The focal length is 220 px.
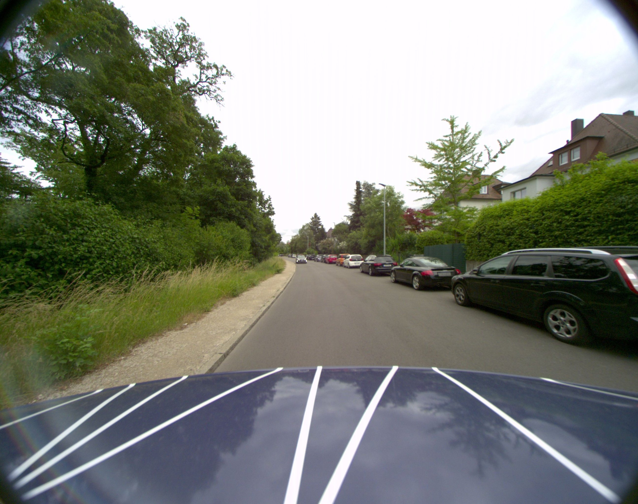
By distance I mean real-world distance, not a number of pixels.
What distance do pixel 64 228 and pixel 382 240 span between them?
82.9ft

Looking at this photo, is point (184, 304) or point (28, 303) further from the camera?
point (184, 304)

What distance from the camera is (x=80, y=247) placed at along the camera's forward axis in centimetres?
432

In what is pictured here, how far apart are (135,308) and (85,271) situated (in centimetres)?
120

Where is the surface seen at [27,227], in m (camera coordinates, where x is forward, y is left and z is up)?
(4.19, 5.47, 0.51)

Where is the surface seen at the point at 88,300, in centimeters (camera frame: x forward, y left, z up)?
(443, 457, -90)

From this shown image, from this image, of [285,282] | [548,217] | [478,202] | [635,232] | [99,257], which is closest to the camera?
[99,257]

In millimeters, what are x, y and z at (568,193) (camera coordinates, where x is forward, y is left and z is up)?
(6966, -7733, 1911)

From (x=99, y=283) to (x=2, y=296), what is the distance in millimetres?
1252

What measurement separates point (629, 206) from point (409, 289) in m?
6.36

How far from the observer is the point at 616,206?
556 centimetres

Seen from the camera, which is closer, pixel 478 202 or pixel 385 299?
pixel 385 299

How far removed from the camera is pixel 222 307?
6.86 metres

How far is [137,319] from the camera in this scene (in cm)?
373

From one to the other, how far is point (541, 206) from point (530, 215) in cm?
65

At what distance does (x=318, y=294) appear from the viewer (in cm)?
942

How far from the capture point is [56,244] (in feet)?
13.4

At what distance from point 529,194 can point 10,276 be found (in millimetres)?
31400

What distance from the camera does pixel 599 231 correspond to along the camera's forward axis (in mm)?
6337

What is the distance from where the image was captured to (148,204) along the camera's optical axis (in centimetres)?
1098

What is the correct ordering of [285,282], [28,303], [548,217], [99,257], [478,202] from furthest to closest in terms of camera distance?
[478,202], [285,282], [548,217], [99,257], [28,303]

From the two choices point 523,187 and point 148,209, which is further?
point 523,187

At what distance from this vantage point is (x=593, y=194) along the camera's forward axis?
20.4ft
